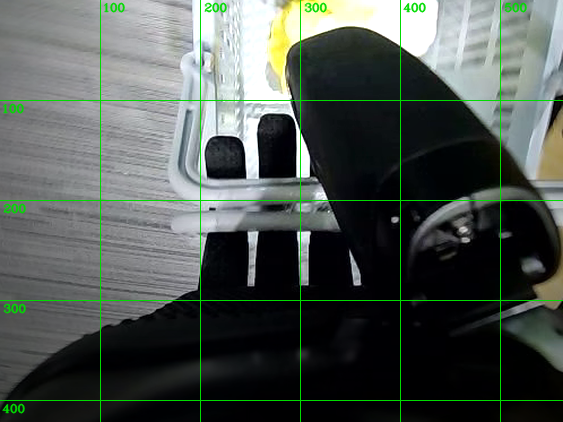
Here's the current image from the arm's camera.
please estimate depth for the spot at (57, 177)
68.9 centimetres
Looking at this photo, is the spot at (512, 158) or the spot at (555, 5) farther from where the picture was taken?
the spot at (555, 5)
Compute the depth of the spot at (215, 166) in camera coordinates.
11.8 centimetres
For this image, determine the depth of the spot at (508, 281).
5.5 centimetres
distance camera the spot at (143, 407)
4.7 centimetres
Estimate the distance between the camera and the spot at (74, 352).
5.7 centimetres
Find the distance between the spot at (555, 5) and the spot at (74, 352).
31.6 centimetres
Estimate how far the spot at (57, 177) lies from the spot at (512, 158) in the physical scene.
79.3 centimetres
